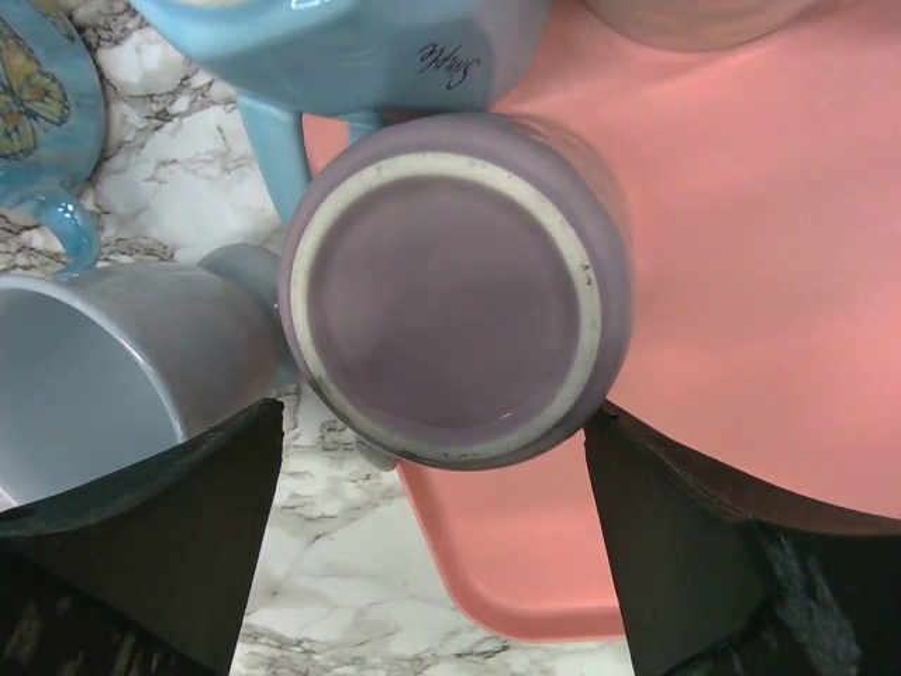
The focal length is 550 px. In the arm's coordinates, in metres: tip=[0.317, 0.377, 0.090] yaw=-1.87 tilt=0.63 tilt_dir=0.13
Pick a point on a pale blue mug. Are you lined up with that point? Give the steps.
Pale blue mug: at (348, 59)
Where the gripper would land if it went straight down: (431, 414)
Offset right in the picture ≈ -0.003 m
Offset up in the picture ≈ 0.082 m
Picture right, in the arm's axes = (cos(yaw), sin(yaw)) = (cos(-1.87), sin(-1.87)) = (-0.295, -0.956)
Picture up, in the arm's axes = (-sin(yaw), cos(yaw)) = (0.956, -0.295)
Move = offset right × picture right + offset up × picture up = -0.003 × (-0.295, -0.956) + 0.082 × (0.956, -0.295) = (0.079, -0.021) m
Goal = tip + move = (0.317, 0.377) + (0.079, -0.021) = (0.396, 0.356) m
Length of the move = √(0.079² + (-0.021)²) = 0.082 m
Lined up (within 0.02 m)? 0.082 ≥ 0.02, so no
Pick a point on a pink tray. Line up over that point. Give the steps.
Pink tray: at (755, 154)
Where the gripper would land if it went straight down: (431, 414)
Offset right in the picture ≈ 0.083 m
Offset up in the picture ≈ 0.066 m
Picture right, in the arm's axes = (cos(yaw), sin(yaw)) = (cos(-1.87), sin(-1.87)) = (-0.295, -0.956)
Picture up, in the arm's axes = (-sin(yaw), cos(yaw)) = (0.956, -0.295)
Move = offset right × picture right + offset up × picture up = 0.083 × (-0.295, -0.956) + 0.066 × (0.956, -0.295) = (0.039, -0.099) m
Goal = tip + move = (0.317, 0.377) + (0.039, -0.099) = (0.356, 0.278) m
Length of the move = √(0.039² + (-0.099)²) = 0.106 m
Lined up before the move (within 0.02 m)? 0.106 ≥ 0.02, so no
